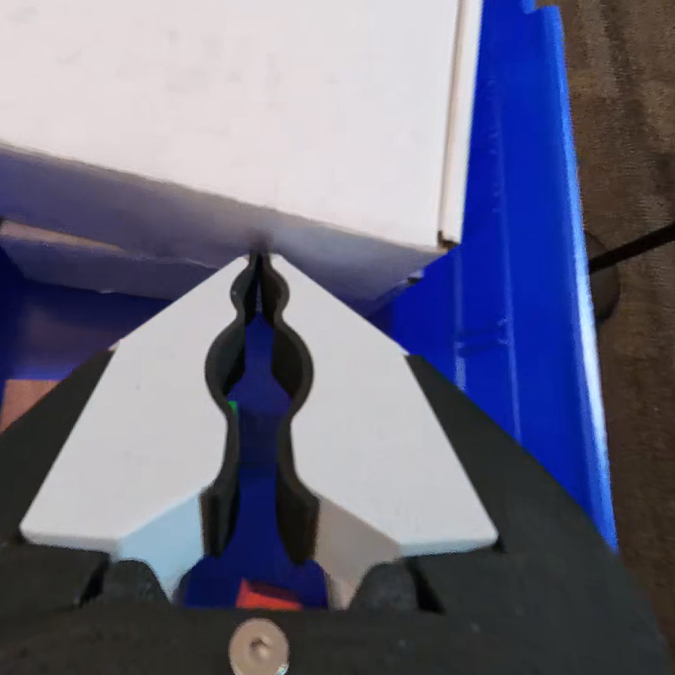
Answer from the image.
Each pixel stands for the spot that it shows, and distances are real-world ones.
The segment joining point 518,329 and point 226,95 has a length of 4.5 in.
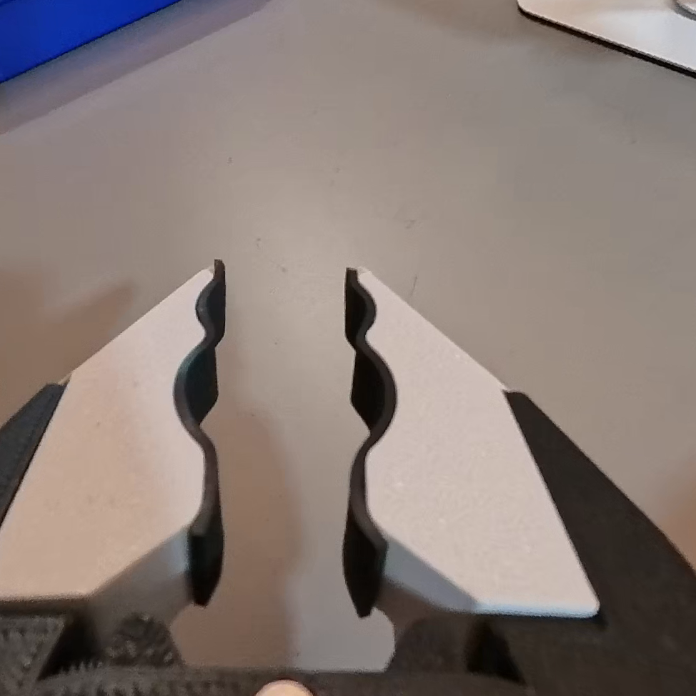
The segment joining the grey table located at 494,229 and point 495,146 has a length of 2.4 in.
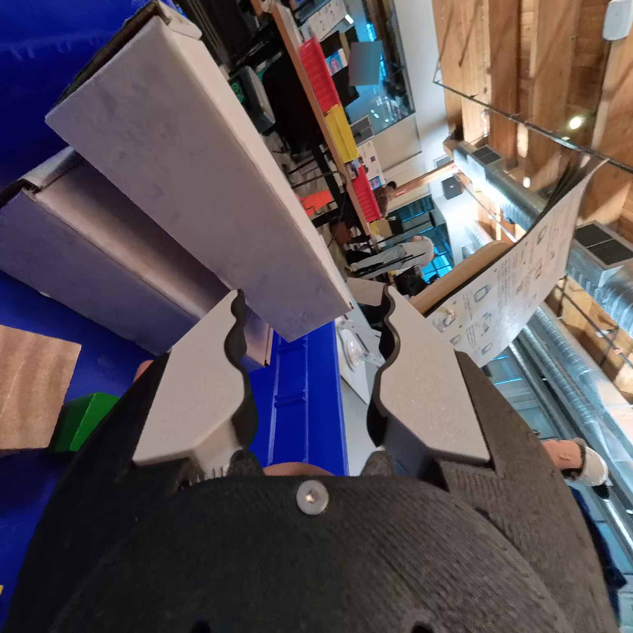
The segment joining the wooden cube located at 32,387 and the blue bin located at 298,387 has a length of 5.4 in.
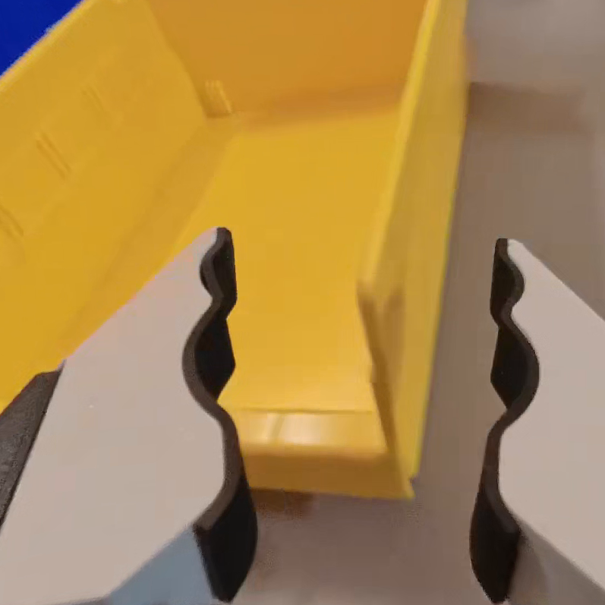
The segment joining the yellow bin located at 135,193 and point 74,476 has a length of 12.2 in.
